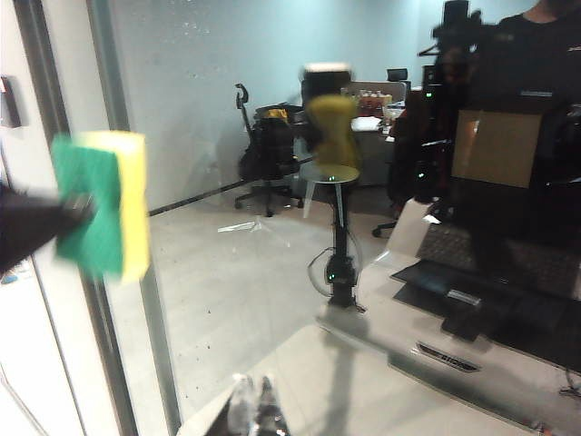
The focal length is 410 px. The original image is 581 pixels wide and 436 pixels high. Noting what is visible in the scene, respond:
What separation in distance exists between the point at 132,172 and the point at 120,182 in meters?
0.011

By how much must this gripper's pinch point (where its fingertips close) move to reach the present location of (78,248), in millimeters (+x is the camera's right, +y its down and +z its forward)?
(-154, -13, 216)

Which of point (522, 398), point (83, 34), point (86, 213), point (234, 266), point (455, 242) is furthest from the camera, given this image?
point (234, 266)

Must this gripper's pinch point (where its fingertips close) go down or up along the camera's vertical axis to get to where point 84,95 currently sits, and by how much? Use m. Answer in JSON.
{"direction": "up", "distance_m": 0.217}

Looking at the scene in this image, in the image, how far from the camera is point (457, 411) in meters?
0.872

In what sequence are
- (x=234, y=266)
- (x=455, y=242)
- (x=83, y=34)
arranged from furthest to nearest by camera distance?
(x=234, y=266), (x=455, y=242), (x=83, y=34)

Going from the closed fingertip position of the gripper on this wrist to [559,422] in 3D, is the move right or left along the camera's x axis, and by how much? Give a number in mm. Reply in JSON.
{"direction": "right", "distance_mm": 529}

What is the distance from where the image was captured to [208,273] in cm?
295.3

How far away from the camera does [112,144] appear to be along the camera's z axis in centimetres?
27.9

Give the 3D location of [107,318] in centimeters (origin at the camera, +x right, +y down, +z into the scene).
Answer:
(-32.3, 17.4, 71.2)

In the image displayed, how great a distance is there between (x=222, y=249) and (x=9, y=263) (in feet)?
9.926

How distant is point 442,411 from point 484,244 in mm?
607

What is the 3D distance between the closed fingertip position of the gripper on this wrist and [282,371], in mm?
954

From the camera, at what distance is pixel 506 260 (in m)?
1.247

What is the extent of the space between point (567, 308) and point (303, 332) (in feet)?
2.332

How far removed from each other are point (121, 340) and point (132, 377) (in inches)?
3.77

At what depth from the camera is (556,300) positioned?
1.095m

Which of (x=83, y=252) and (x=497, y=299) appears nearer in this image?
(x=83, y=252)

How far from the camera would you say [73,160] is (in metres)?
0.292

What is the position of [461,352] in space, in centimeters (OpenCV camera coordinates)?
(39.5, 32.5, 98.9)

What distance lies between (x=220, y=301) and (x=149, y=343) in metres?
1.856

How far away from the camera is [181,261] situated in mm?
3131

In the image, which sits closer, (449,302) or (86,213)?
(86,213)

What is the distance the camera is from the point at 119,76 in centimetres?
64.0

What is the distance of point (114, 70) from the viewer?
63.1 cm

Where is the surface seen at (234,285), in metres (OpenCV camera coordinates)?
(-0.416, 0.470, 2.809)

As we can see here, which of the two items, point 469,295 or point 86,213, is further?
point 469,295
